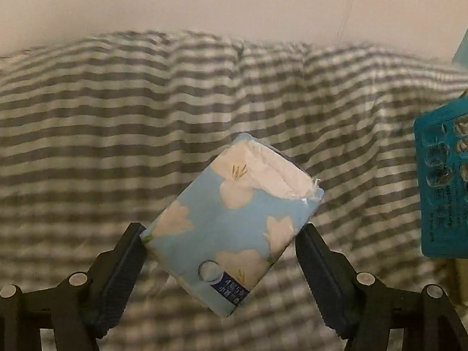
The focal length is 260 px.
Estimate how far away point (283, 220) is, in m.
0.12
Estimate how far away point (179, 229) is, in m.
0.11
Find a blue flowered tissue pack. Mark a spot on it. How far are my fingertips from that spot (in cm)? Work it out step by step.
Where the fingertips would meet: pixel (221, 227), depth: about 13.1 cm
Blue flowered tissue pack: pixel (229, 226), depth: about 11.3 cm
Ahead = object depth - fingertip depth = 11.3 - 13.1 = -1.8 cm
Right of the fingertips: about 0.4 cm
Down from the fingertips: about -0.5 cm
Total distance = sqrt(ahead^2 + right^2 + down^2) = sqrt((-1.8)^2 + 0.4^2 + (-0.5)^2) = 1.9 cm
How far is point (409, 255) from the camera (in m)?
0.17
